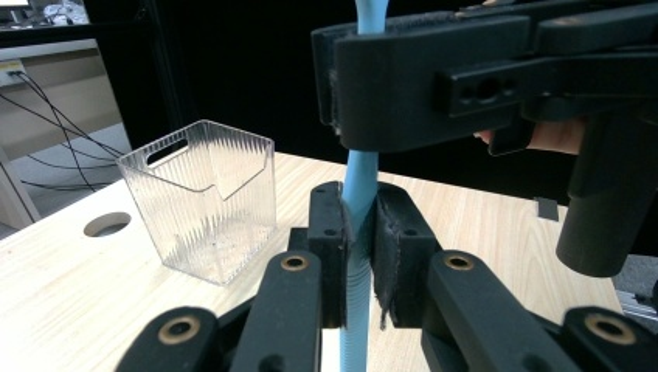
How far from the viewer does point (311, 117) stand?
3.488 feet

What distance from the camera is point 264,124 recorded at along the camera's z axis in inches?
46.59

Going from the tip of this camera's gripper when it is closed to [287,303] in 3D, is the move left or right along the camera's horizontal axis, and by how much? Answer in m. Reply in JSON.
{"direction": "left", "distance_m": 0.016}

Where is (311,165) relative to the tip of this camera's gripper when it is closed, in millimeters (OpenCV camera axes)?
(-37, -39, 397)

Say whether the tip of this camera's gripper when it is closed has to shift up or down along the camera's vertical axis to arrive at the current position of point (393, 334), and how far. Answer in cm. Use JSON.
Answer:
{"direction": "down", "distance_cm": 11.0}

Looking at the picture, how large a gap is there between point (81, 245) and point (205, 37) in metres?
0.98

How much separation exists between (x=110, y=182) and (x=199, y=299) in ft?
5.83

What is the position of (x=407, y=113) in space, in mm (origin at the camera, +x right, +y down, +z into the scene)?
(16, -15, 70)

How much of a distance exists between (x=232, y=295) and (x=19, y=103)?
4.838 ft

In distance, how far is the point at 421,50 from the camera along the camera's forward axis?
0.215 ft

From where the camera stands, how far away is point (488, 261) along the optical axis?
0.33m

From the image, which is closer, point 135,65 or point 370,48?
point 370,48

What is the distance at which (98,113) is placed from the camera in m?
1.50

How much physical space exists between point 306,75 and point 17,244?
2.617ft

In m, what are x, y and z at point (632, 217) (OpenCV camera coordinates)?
(0.115, 0.012, 0.127)

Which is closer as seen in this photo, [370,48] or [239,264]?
[370,48]

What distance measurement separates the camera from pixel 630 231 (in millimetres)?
132

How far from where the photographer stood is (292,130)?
3.700 feet

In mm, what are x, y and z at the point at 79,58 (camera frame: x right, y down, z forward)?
(-1030, -530, 1380)

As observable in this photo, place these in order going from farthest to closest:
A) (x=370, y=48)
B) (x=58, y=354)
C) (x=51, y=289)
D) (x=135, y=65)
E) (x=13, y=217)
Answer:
1. (x=13, y=217)
2. (x=135, y=65)
3. (x=51, y=289)
4. (x=58, y=354)
5. (x=370, y=48)

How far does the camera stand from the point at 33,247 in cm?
36.0

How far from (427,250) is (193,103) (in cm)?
142.9

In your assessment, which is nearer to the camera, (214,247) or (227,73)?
(214,247)

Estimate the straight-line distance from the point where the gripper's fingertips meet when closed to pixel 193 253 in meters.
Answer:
0.23

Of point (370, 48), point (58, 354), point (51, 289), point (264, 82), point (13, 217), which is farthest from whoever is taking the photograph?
point (13, 217)

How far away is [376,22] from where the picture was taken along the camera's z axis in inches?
2.94

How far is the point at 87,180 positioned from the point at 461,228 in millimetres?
1964
